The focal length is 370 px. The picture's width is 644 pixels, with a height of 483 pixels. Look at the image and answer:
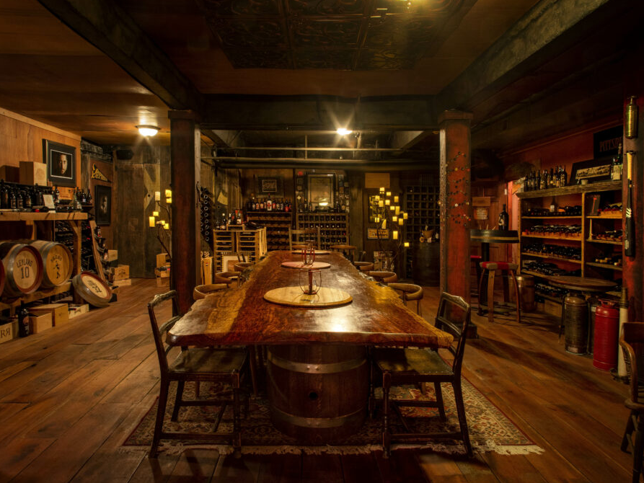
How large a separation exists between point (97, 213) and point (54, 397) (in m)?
6.40

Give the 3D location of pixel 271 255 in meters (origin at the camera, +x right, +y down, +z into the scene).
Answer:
(-0.77, 0.21, 5.59)

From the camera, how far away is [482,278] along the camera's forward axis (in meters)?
5.47

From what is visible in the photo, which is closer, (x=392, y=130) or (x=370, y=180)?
(x=392, y=130)

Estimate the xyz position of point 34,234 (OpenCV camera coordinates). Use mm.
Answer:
(-4277, -102, 5495)

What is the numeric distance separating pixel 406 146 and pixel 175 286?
514cm

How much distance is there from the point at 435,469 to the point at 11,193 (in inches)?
234

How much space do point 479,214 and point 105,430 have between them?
8.65m

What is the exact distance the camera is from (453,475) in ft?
6.62

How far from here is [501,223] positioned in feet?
21.7

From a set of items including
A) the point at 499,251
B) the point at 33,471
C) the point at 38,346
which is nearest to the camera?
the point at 33,471

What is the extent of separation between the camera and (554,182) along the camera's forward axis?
5.92 metres

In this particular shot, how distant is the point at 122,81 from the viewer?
4.66m

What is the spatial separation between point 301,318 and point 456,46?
3.27 m

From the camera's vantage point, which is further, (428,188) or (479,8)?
(428,188)

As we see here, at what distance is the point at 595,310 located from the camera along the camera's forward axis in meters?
3.74

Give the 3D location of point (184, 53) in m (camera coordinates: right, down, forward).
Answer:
(-1.45, -1.97, 3.87)

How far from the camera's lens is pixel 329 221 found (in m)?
9.42

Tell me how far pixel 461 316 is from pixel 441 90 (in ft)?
9.96

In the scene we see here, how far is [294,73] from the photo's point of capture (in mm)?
4396

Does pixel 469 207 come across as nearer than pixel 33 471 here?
No

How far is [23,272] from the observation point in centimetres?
459

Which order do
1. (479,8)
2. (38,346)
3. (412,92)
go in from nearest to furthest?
(479,8)
(38,346)
(412,92)
